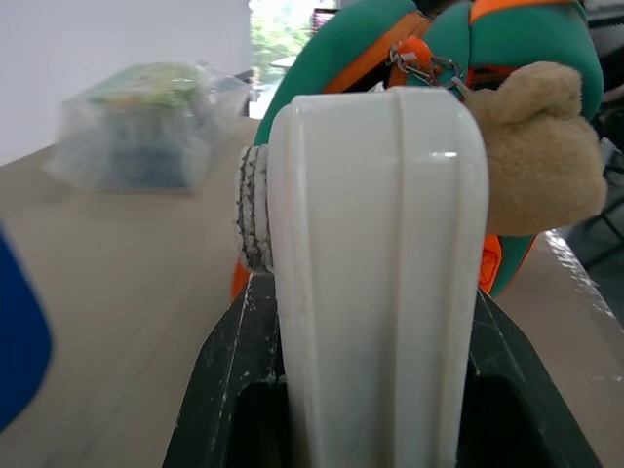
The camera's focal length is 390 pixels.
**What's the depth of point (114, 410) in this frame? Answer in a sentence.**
The distance between the lens and point (114, 410) is 25.3cm.

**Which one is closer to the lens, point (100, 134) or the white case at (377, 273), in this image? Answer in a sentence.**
Of the white case at (377, 273) and point (100, 134), the one nearer the lens is the white case at (377, 273).

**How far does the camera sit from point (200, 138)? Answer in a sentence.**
The camera is separated from point (200, 138) by 53.8cm.

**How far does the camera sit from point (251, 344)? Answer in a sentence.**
The estimated depth of point (251, 344) from the camera is 6.4cm.

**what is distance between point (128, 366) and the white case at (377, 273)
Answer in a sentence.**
The estimated distance from the white case at (377, 273) to point (128, 366) is 28.4cm.

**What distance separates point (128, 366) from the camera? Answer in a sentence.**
Point (128, 366) is at a depth of 28.3cm.

